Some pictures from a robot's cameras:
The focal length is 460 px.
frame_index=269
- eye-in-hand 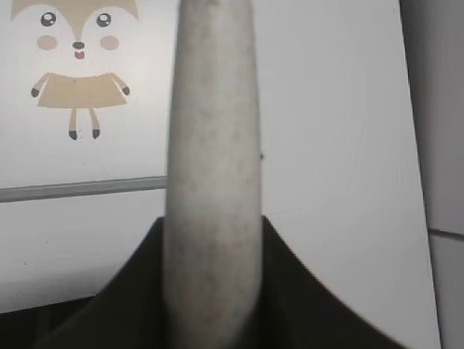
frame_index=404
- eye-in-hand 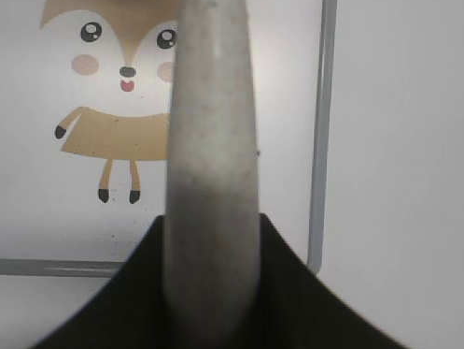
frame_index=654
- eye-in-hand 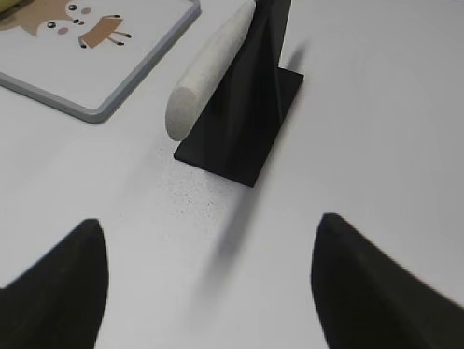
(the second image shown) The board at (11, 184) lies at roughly 23.3cm from the camera.
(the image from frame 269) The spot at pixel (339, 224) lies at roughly 39.3cm from the camera.
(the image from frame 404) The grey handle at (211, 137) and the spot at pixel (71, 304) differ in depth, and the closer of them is the grey handle at (211, 137).
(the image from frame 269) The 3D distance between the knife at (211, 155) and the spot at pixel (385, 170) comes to 35.0cm.
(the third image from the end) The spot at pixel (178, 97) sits 8.6cm from the camera.
